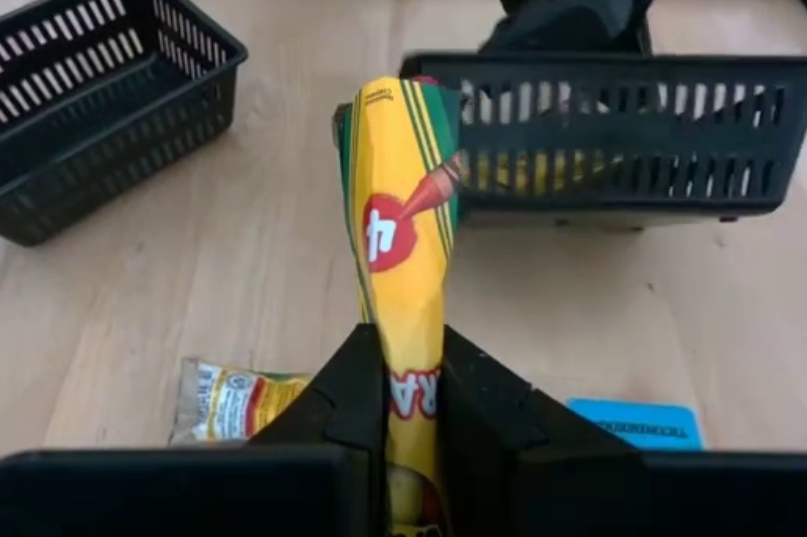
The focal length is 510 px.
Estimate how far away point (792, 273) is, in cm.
25.8
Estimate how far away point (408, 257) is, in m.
0.09
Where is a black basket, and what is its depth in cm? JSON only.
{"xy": [38, 113], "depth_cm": 29.6}
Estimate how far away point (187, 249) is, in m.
0.26
